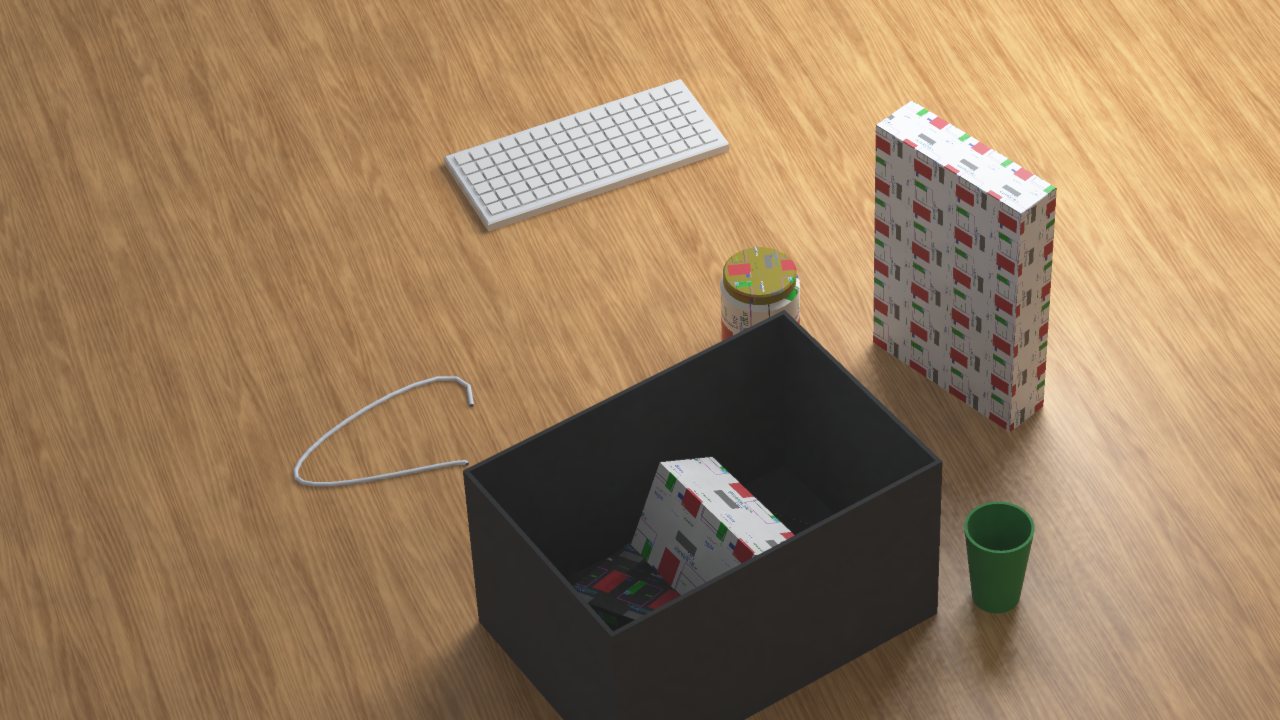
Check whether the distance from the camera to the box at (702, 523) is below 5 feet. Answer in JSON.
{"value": false}
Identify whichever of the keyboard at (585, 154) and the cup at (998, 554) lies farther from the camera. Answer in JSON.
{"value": "keyboard"}
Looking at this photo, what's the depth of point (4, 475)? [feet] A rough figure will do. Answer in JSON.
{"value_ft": 12}
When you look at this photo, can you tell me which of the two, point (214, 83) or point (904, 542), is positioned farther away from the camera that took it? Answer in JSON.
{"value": "point (214, 83)"}
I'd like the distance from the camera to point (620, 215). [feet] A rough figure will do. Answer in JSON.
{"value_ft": 13}
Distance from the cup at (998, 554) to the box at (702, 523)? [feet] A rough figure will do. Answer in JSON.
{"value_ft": 1}
